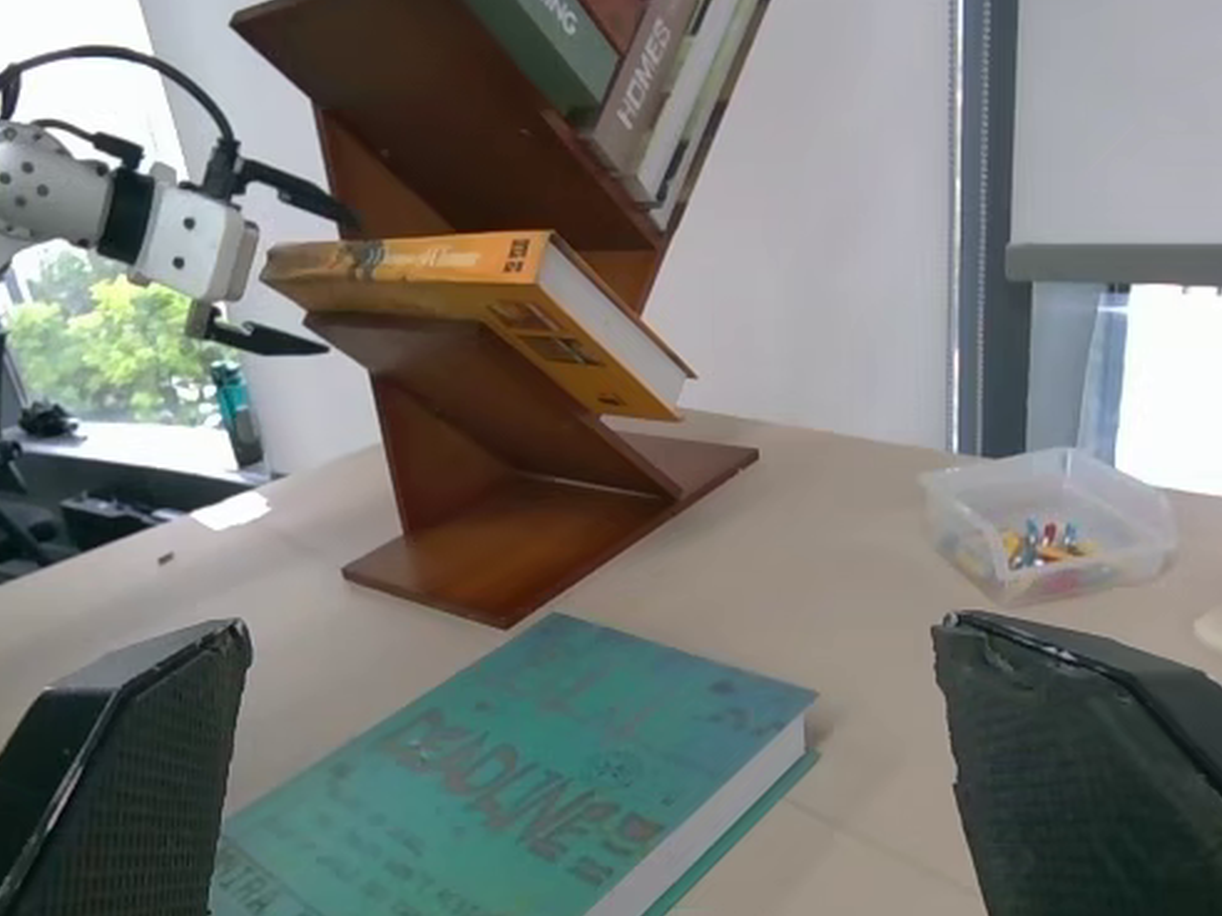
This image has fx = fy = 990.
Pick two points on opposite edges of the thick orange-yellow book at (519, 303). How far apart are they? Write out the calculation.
True span ≈ 19.0 cm
Edge pixels: (338, 241), (677, 358)
Apparent span = sqrt((677 - 338)^2 + (358 - 241)^2) = 359 px
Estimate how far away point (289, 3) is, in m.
0.503
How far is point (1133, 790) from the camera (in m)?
0.069
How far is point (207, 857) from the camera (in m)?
0.089
